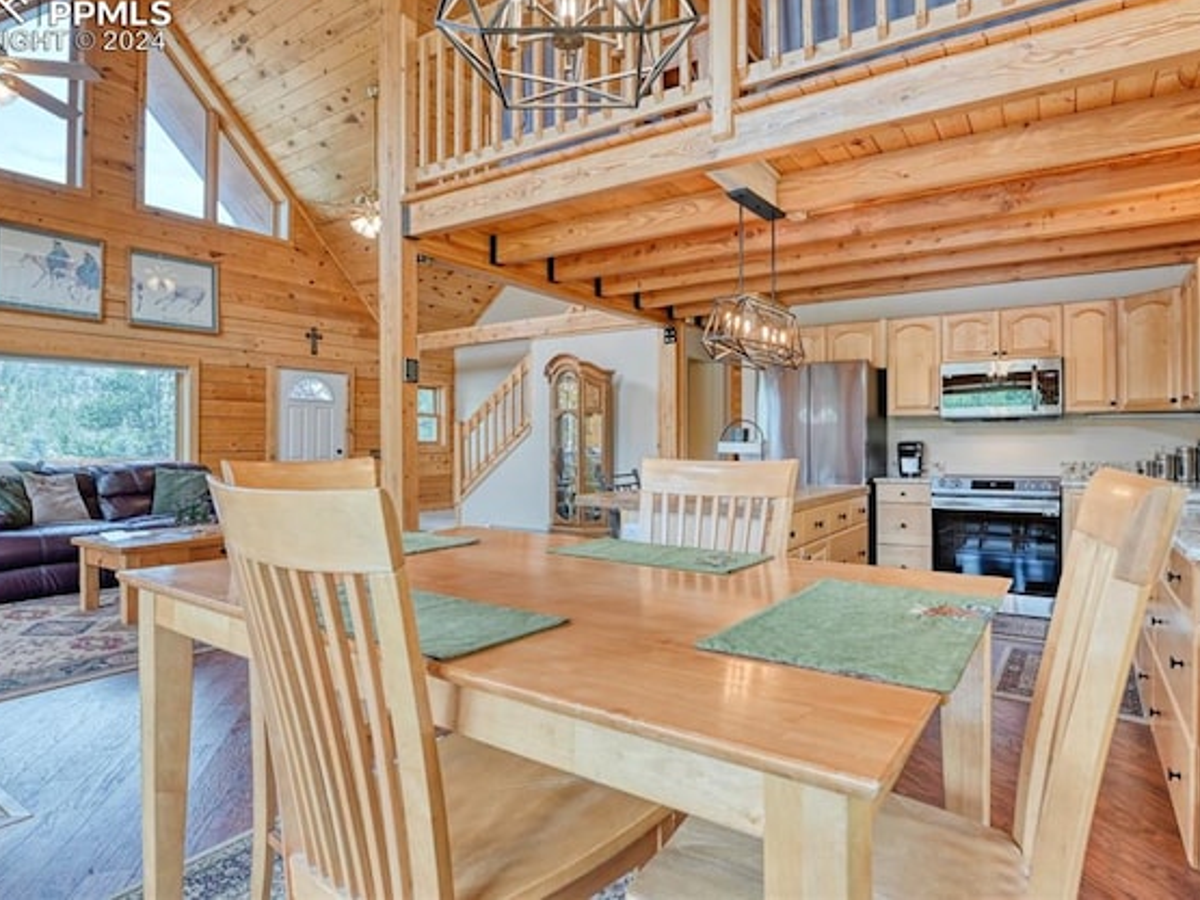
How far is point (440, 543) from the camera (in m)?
1.990
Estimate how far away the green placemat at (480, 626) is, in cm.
115.1
